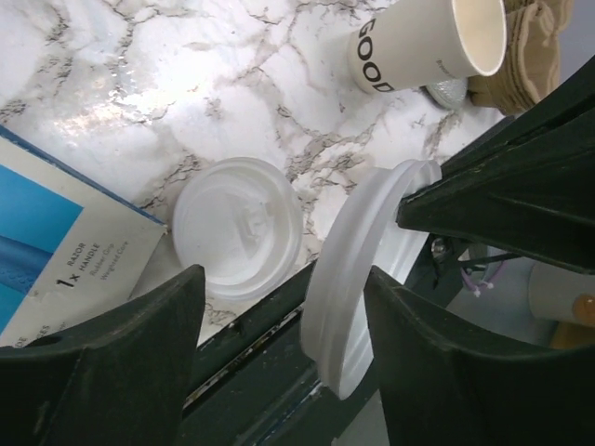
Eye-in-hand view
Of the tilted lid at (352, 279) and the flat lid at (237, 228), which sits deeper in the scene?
the flat lid

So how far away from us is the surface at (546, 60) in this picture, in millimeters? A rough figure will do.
453 millimeters

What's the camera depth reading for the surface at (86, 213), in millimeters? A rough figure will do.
175 millimeters

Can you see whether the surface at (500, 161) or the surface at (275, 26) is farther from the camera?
the surface at (275, 26)

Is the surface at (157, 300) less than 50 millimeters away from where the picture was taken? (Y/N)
N

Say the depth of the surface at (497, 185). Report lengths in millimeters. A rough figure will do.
133 millimeters

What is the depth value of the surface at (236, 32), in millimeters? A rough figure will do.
263 millimeters

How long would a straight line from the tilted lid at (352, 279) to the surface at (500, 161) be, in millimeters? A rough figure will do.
69 millimeters

